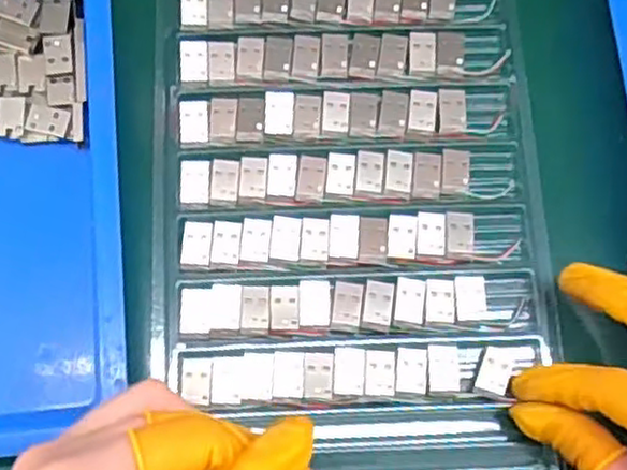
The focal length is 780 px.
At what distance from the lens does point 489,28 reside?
359mm

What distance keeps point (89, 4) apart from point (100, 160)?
2.84 inches

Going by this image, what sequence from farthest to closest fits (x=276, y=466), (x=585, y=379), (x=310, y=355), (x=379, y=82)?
(x=379, y=82)
(x=310, y=355)
(x=585, y=379)
(x=276, y=466)

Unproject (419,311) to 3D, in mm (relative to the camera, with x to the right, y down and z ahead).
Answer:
(43, 31, 320)

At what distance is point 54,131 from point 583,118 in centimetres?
22.8

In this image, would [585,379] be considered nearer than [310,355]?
Yes

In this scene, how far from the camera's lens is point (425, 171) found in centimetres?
33.6

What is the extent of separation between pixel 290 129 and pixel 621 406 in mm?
170

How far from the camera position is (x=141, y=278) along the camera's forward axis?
1.077ft

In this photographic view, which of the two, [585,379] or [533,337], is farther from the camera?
[533,337]

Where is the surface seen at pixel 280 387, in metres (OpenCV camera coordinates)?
(-0.013, 0.061, 0.310)

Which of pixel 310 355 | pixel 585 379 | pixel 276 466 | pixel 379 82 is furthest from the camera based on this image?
pixel 379 82

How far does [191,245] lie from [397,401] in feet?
0.35

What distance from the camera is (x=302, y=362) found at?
31.2 cm

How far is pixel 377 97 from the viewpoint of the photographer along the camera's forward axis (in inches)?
13.53

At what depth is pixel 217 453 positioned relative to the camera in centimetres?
22.8

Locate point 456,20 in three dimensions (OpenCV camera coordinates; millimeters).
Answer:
(65, -98, 358)

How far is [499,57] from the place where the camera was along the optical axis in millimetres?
352

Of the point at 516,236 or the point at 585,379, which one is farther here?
the point at 516,236

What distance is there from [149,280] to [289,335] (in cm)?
6.3

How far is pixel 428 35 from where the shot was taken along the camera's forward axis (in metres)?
0.35

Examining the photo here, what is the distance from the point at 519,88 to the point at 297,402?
17.0 centimetres

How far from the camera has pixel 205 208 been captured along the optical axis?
32.9cm
